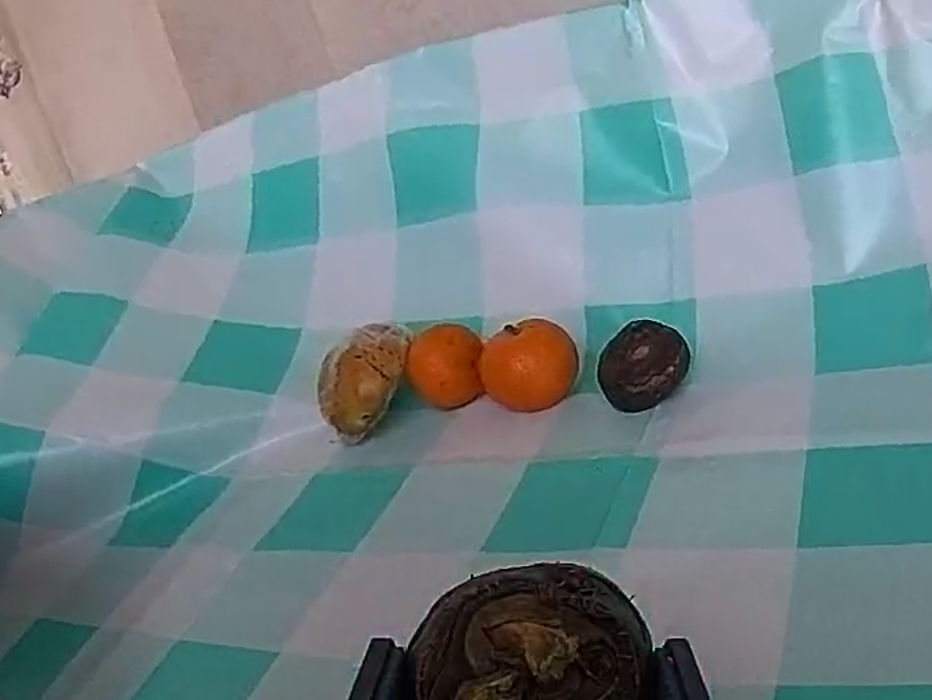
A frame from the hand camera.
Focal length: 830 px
What distance separates the bright orange near (526, 368) from the camera?
=> 36.9 cm
The bright orange near (526, 368) less wide than 2 cm? True or false?
=> False
What's the distance to the dark wrinkled fruit near (534, 683) from the camera position?
=> 10.9 cm
